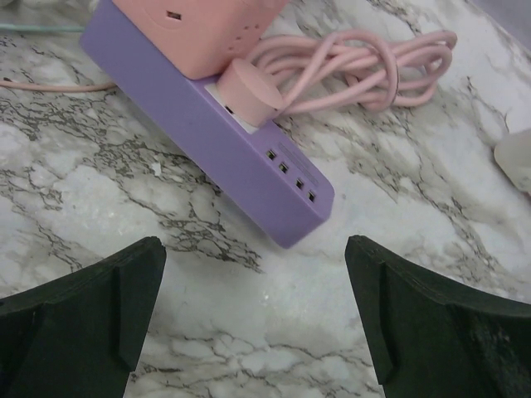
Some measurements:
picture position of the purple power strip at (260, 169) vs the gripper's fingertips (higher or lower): higher
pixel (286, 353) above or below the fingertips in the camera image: below
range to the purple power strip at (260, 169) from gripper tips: 1.5 in
